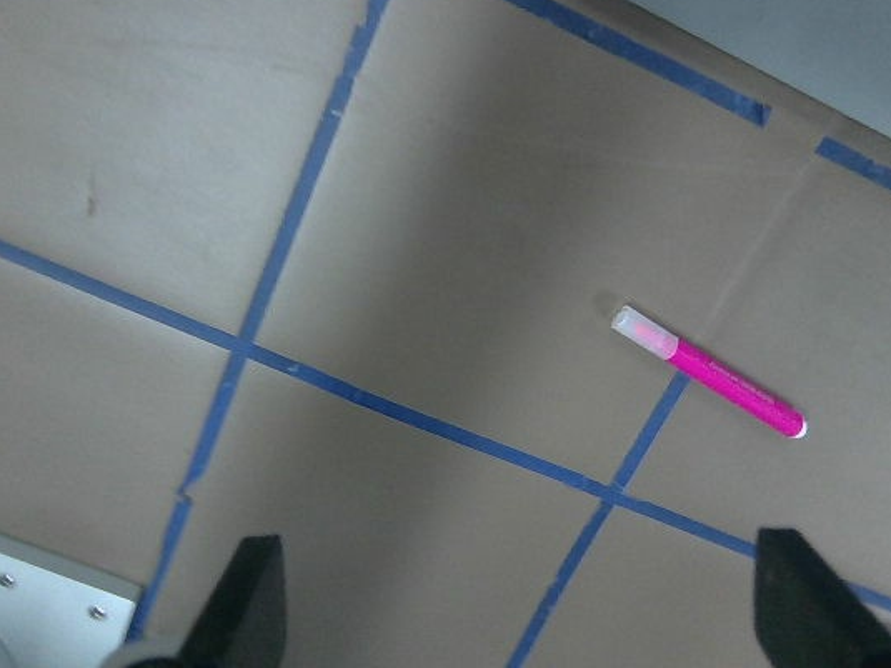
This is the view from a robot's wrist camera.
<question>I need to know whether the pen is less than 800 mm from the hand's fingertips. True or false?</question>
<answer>True.</answer>
